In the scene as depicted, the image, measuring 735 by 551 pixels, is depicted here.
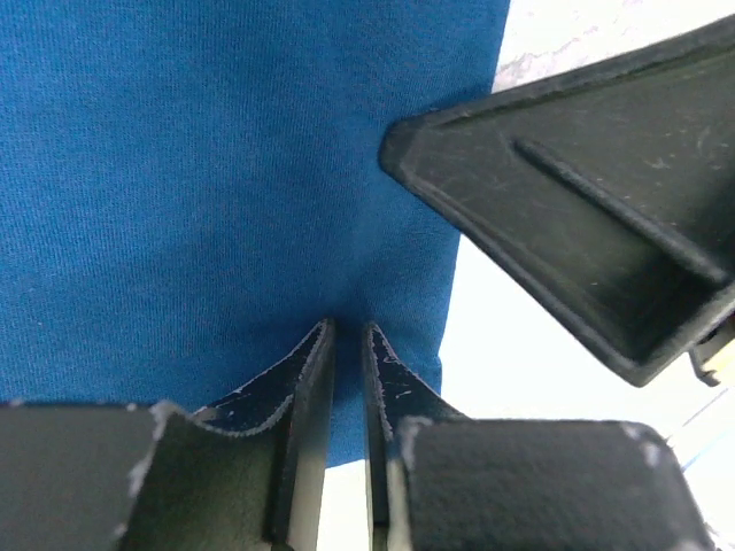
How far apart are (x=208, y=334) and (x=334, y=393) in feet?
0.159

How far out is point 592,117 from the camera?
0.091 meters

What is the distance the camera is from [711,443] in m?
0.487

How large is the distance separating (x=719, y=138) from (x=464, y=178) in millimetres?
48

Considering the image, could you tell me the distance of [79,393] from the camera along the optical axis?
0.110 meters

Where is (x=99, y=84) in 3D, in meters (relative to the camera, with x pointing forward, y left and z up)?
(0.092, 0.055, 0.040)

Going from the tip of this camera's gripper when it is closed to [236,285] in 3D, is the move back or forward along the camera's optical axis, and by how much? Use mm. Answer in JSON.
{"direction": "back", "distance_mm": 28}

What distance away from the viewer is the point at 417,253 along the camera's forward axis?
0.497 feet

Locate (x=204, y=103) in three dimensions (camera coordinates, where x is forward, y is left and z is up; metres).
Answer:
(0.103, 0.037, 0.040)

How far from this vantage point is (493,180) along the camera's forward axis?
103mm

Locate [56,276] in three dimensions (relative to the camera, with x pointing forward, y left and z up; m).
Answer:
(0.101, 0.070, 0.001)

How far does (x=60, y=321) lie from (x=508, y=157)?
0.362 ft

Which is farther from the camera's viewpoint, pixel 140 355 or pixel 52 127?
pixel 140 355

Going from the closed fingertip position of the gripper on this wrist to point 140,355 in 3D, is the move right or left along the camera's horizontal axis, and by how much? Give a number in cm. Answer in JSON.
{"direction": "left", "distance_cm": 5.2}

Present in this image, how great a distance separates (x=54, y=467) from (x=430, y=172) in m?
0.097

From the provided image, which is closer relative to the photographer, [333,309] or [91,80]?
[91,80]

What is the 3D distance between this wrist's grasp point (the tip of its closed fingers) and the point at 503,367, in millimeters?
117

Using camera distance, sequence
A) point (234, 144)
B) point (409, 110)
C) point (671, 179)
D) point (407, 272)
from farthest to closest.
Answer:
point (407, 272) > point (409, 110) > point (234, 144) > point (671, 179)

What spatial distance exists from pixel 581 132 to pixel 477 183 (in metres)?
0.024

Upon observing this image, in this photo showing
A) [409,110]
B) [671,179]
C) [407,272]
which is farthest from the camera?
[407,272]

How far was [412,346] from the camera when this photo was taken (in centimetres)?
16.3

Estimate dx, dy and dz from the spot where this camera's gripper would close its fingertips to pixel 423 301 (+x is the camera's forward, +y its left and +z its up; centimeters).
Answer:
(0.9, -2.6, 1.0)

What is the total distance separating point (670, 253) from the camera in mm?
85

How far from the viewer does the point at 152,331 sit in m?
0.113

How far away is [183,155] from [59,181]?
2.6 cm

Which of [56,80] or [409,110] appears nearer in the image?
[56,80]

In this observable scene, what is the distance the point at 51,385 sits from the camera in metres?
0.107
